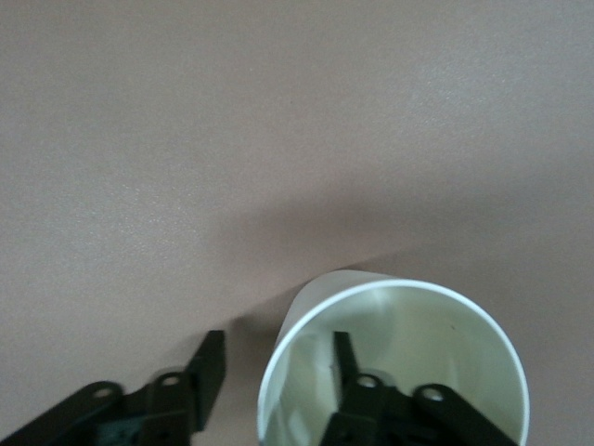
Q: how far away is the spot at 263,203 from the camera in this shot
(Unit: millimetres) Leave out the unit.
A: 178
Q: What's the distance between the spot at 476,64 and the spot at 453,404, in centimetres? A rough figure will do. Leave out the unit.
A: 16
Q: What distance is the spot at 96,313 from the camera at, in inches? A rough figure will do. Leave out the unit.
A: 7
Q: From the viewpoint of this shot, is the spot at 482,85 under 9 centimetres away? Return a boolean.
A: false
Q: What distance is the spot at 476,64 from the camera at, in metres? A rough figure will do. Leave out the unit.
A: 0.18
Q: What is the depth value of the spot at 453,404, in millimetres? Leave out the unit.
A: 104
